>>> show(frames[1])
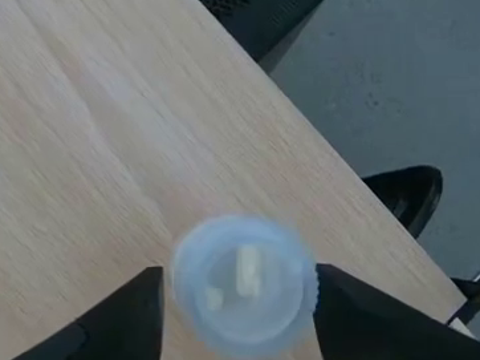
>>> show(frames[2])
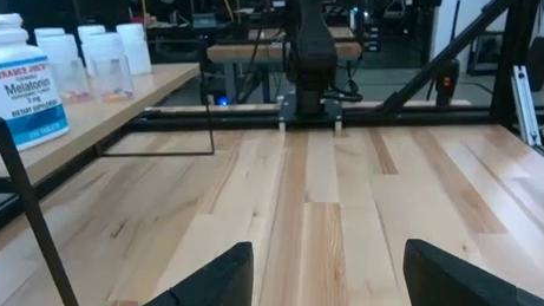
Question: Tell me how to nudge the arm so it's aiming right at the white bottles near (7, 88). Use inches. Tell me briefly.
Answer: 7.7 in left and 1.4 in up, roughly.

